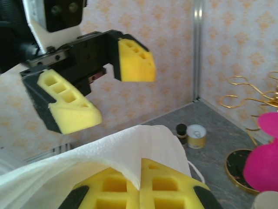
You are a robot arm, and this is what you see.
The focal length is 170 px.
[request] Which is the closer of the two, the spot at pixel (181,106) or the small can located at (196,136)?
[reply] the small can located at (196,136)
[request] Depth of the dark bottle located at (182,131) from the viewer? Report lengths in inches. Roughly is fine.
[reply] 24 inches
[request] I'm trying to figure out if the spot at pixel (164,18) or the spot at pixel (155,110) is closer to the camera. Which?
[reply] the spot at pixel (164,18)
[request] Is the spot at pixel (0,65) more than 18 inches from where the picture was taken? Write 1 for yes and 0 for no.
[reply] 0
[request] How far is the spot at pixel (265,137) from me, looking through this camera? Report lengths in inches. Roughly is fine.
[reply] 26 inches
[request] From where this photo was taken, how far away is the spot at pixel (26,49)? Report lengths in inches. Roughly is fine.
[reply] 8 inches
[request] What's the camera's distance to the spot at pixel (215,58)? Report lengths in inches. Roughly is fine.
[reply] 30 inches
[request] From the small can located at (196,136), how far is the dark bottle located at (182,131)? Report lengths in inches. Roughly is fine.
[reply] 3 inches
